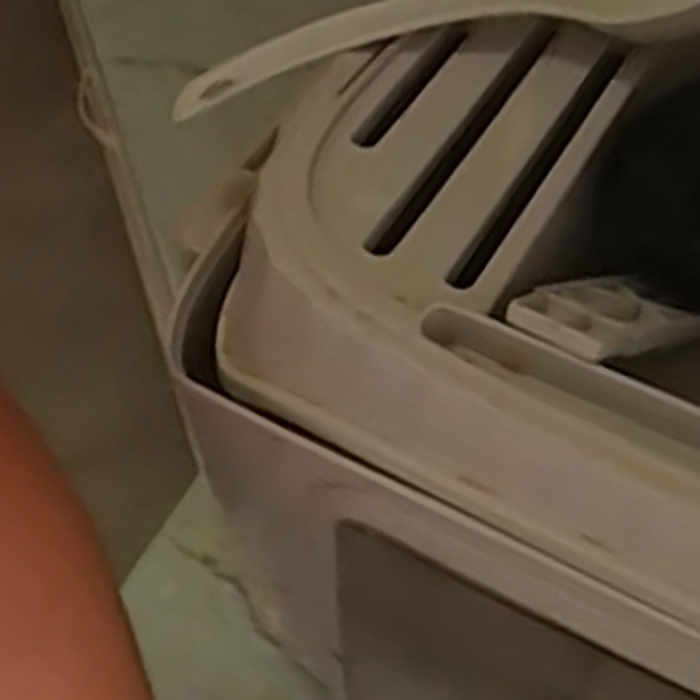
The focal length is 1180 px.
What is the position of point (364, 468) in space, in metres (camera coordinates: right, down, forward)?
(0.003, 0.029, 0.289)

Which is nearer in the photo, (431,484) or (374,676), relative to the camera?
(431,484)

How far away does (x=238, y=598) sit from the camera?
0.50 meters

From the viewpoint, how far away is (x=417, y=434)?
27.8 cm

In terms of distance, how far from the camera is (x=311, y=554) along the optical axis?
0.35 m

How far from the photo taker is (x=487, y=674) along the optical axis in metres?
0.35

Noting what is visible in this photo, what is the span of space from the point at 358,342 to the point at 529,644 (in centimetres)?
10.3

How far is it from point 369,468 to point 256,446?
1.56 inches

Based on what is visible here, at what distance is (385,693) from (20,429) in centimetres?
17.3

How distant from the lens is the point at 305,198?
308 mm

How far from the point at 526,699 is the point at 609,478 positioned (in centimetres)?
12.0

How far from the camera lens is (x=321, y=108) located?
32.7cm

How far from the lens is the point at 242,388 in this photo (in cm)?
31.6

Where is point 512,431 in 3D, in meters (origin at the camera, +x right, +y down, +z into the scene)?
(0.036, 0.018, 0.264)

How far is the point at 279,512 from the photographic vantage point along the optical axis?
1.137 feet

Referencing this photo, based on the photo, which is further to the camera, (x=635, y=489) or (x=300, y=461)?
(x=300, y=461)

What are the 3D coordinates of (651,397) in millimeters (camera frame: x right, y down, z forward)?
(67, 11, 266)

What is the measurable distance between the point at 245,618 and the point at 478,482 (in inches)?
9.79

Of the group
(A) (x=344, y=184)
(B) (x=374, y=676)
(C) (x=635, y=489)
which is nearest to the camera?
(C) (x=635, y=489)

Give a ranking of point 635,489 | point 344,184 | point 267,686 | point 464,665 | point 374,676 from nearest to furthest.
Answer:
point 635,489 → point 344,184 → point 464,665 → point 374,676 → point 267,686

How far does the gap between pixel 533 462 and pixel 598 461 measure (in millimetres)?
15

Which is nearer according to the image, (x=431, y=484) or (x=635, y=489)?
(x=635, y=489)

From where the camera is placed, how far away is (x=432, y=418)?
0.27 metres
